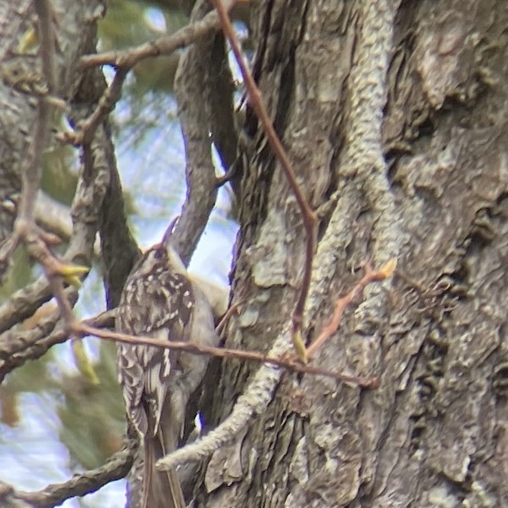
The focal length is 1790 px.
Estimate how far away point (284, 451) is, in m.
1.00
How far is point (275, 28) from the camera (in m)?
1.11
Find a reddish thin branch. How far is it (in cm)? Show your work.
Location: (348, 300)
Edges: (307, 354), (392, 259)
Span in pixels = √((392 - 307)² + (354 - 259)²) = 127 px
Actual span ≈ 6.0 cm
Depth = focal length · actual span / span in pixels = 1790 · 6.0 / 127 = 84.6 cm
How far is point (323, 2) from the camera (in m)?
1.08
